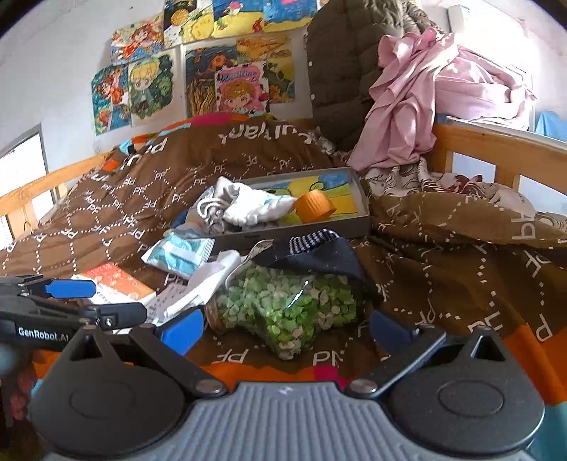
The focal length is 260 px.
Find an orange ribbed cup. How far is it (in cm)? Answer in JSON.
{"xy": [314, 207], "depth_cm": 38.3}
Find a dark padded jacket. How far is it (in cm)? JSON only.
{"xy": [345, 31], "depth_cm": 64.9}
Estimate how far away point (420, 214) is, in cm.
32.3
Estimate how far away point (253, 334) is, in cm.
27.3
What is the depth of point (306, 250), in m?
0.255
